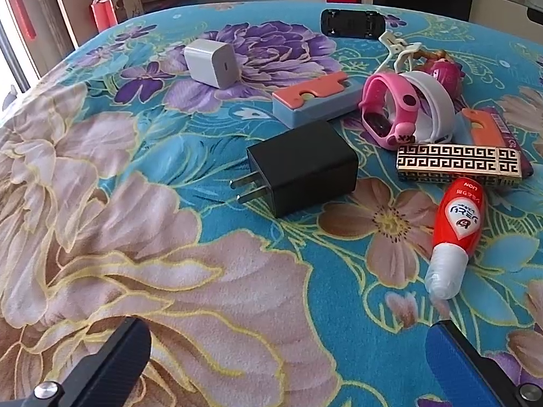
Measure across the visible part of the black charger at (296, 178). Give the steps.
Real span ~ 4.4 cm
Edge pixels: (280, 134), (306, 206)
Apparent span = sqrt((306 - 280)**2 + (206 - 134)**2) = 77 px
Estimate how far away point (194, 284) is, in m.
0.162
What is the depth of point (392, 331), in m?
0.141
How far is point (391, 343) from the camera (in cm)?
13.8
